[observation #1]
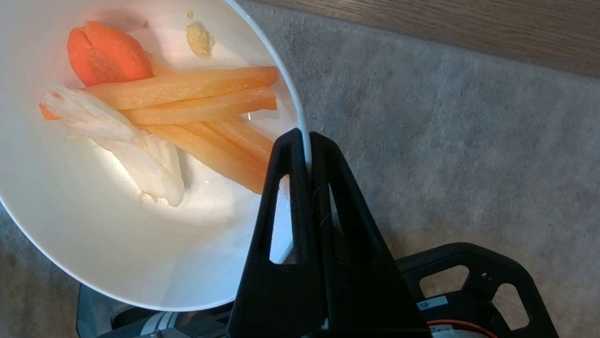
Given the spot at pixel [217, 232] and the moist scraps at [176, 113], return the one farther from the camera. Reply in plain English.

The spot at pixel [217, 232] lies farther out.

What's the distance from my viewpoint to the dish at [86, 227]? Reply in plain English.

It's about 14.7 cm away.

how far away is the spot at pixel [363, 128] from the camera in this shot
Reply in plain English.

Depth: 75.6 cm.

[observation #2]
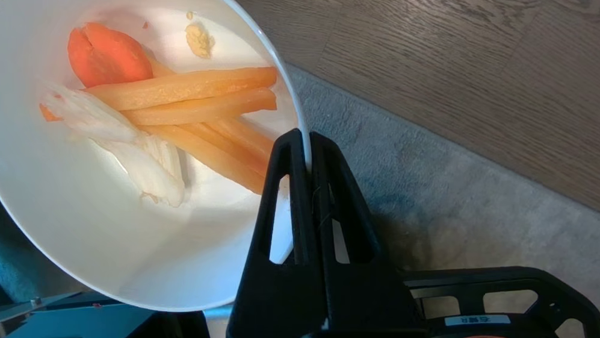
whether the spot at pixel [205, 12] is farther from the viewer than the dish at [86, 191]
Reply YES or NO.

NO

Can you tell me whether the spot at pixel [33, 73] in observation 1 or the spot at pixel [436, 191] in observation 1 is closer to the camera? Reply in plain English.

The spot at pixel [33, 73] in observation 1 sits closer.

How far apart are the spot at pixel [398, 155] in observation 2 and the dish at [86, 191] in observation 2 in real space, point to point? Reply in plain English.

67.2 cm

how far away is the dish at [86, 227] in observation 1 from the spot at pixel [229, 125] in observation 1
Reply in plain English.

Straight line: 7.0 cm.

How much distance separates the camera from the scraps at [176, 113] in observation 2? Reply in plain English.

13.9 cm, roughly.

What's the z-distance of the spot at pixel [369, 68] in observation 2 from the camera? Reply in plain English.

Somewhere near 72.7 cm.

